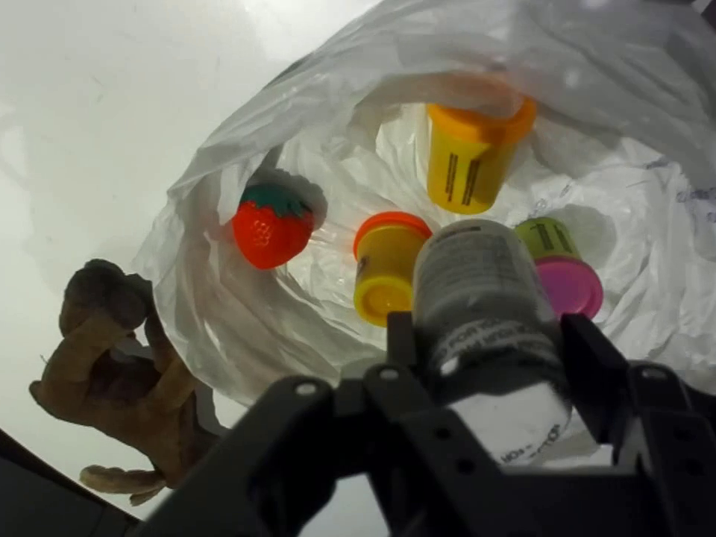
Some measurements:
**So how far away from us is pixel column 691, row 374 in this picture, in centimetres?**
28.2

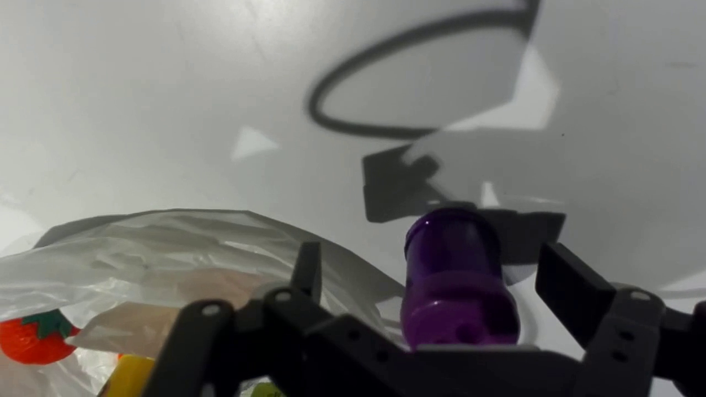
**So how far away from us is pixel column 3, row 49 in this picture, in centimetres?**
18.4

